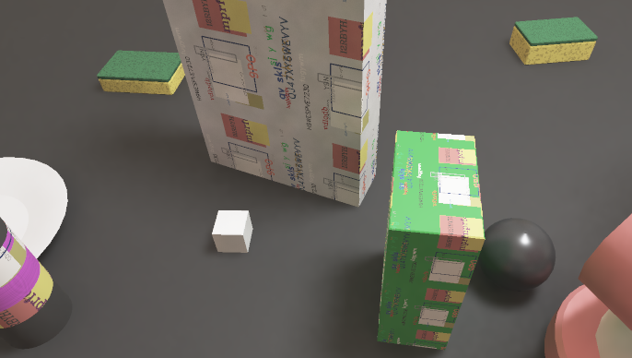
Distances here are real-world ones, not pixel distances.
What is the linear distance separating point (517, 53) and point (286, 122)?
1.448 ft

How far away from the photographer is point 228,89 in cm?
46.9

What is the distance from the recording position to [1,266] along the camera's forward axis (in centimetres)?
35.2

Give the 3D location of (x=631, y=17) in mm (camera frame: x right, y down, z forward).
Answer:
(543, -278, 775)

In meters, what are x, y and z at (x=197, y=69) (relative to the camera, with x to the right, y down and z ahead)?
(-0.120, -0.111, 0.469)

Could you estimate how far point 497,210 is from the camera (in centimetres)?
49.5

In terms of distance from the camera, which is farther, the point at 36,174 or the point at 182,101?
the point at 182,101

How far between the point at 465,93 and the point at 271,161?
1.014 ft

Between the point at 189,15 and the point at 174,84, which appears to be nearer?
the point at 189,15

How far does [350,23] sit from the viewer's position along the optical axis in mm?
357

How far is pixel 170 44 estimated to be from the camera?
0.780 m

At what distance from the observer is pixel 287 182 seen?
533 mm

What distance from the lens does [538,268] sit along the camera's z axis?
0.384 metres

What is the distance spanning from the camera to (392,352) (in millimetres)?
393

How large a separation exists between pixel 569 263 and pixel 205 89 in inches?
16.09

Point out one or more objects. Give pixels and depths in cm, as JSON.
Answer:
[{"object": "sponge", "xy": [142, 73], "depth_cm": 66.9}, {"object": "ball", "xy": [517, 255], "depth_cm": 38.5}, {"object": "box", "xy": [429, 237], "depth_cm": 28.4}]

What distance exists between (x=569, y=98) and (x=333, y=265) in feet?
1.394
